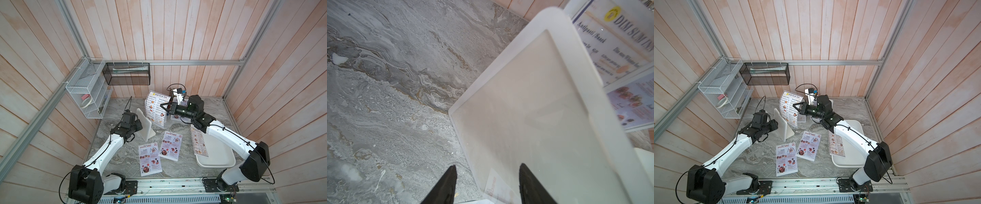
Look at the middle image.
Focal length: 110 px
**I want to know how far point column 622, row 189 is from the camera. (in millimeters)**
roughly 67mm

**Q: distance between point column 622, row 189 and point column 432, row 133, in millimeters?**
roughly 238mm

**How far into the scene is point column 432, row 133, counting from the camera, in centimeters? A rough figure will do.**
roughly 22cm

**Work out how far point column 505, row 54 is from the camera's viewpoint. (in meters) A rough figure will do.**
roughly 0.09m

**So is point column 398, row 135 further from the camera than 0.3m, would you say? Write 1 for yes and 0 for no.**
0

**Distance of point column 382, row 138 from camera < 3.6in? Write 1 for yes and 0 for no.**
0

